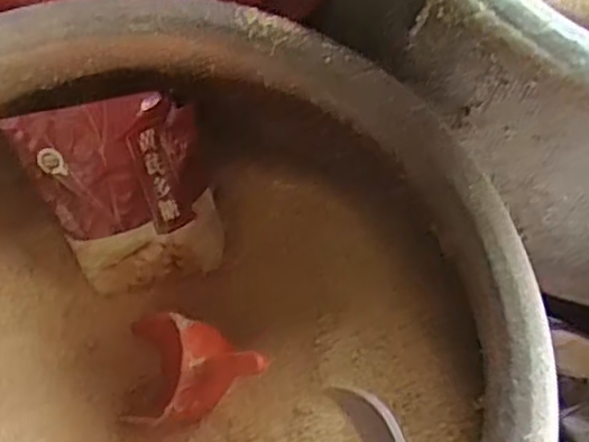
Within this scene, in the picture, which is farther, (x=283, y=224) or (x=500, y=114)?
(x=283, y=224)

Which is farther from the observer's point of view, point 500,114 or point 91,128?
point 91,128

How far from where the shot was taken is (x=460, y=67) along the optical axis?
0.765 meters

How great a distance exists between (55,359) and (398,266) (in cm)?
46.3

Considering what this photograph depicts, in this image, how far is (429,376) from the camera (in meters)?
0.758

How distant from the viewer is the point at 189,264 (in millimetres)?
1003

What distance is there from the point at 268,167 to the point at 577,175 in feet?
1.353

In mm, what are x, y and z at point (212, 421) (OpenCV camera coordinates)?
(-96, 234, 875)

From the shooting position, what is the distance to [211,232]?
99.8cm

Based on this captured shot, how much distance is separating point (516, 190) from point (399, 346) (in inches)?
8.49

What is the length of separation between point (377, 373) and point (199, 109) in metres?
0.466

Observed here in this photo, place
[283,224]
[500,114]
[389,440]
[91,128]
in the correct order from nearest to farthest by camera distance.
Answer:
[389,440] < [500,114] < [91,128] < [283,224]

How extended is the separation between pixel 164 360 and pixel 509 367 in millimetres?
503

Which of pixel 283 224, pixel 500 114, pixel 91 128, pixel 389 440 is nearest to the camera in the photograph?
pixel 389 440

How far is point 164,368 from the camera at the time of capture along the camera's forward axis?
1.001 m

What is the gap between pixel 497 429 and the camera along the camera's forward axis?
635mm

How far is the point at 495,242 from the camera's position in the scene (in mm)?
698

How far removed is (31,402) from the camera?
2.989 feet

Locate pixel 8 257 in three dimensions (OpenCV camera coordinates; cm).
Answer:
(-37.8, 4.8, 98.1)

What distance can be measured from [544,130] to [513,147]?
1.89 inches

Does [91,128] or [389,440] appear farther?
[91,128]

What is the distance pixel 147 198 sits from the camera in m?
0.905

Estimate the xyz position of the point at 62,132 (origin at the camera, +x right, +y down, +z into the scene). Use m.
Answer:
(-0.268, -0.102, 0.859)
